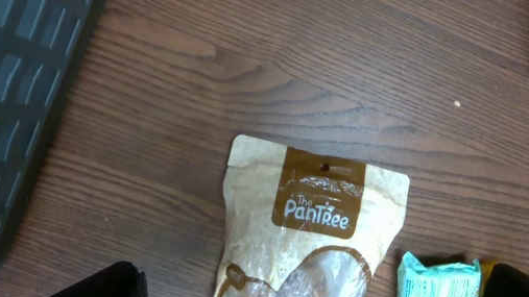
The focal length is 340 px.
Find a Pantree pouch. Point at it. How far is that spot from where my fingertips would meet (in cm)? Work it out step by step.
Where the fingertips would meet: pixel (301, 283), depth: about 9.5 cm
Pantree pouch: pixel (316, 205), depth: about 27.0 cm
Forward = object depth - fingertip depth = 27.0 - 9.5 = 17.5 cm
Right of the fingertips: about 1.0 cm
Down from the fingertips: about 0.0 cm
Distance = sqrt(forward^2 + right^2 + down^2) = sqrt(17.5^2 + 1.0^2 + 0.0^2) = 17.5 cm
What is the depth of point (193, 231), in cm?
28.8
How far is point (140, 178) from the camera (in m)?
0.279
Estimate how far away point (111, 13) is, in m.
0.268
